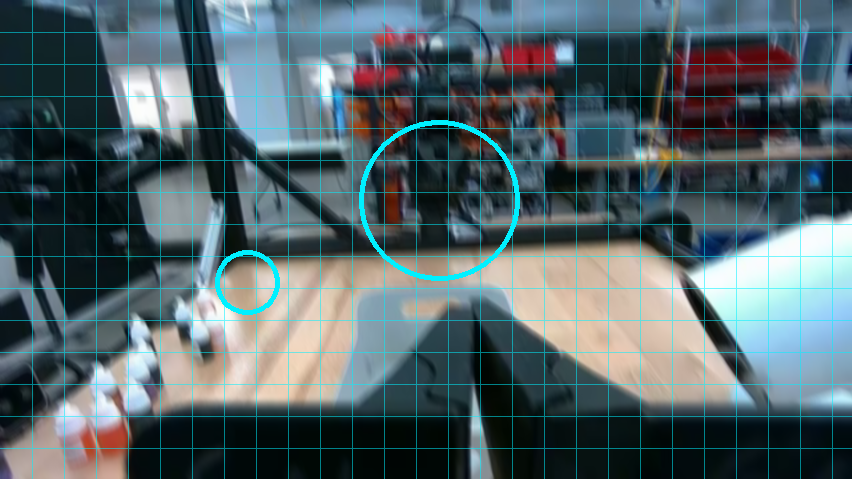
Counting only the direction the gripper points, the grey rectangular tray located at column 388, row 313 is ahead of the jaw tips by 271 mm.
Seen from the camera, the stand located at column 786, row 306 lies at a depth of 263 mm.
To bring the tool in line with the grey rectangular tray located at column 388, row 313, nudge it left.
